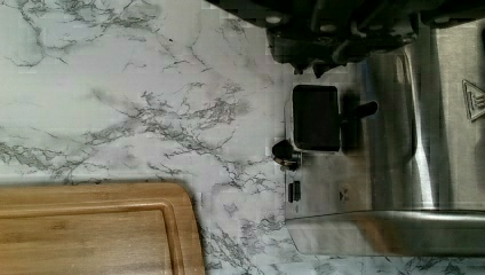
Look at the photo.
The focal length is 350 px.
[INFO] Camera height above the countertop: 33.5 centimetres
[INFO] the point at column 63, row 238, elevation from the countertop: 2.0 centimetres
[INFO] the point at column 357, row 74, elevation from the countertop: 16.2 centimetres
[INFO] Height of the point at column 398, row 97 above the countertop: 17.9 centimetres
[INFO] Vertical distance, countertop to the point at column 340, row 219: 13.3 centimetres
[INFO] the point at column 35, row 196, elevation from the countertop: 1.9 centimetres
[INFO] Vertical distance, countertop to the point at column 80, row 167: 0.0 centimetres
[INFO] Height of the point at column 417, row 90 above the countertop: 18.3 centimetres
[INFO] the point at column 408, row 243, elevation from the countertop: 16.7 centimetres
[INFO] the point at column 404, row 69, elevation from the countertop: 18.2 centimetres
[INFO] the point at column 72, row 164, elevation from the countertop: 0.0 centimetres
